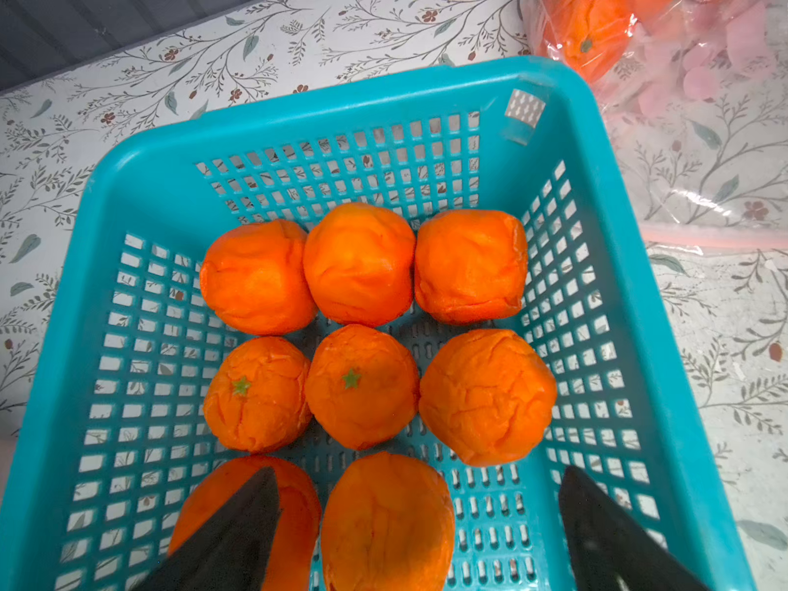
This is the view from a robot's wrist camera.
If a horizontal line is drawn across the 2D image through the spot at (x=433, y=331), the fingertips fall below it.
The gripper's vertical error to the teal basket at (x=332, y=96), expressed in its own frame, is 9.6 centimeters up.
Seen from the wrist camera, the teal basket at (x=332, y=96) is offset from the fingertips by 4.3 centimeters left.
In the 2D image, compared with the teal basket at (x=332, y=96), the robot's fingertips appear lower.
